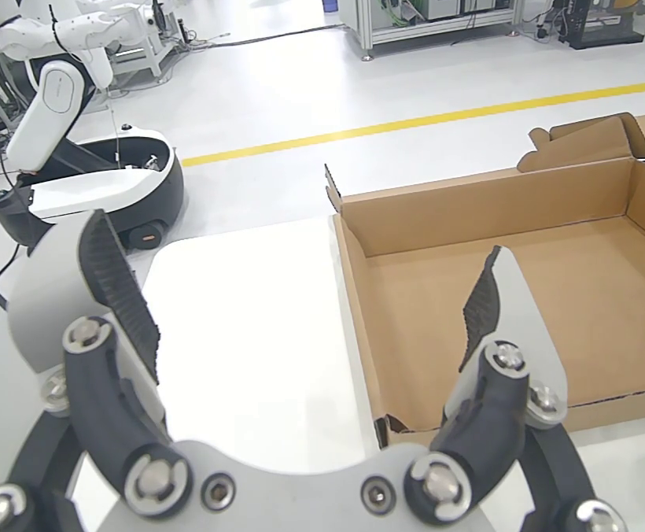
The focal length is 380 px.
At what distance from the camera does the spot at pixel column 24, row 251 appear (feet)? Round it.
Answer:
5 ft
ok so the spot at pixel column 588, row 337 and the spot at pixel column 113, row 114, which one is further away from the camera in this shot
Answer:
The spot at pixel column 113, row 114
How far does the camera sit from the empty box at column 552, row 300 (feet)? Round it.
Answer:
1 ft
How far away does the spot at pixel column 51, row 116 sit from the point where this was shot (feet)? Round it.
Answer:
4 ft
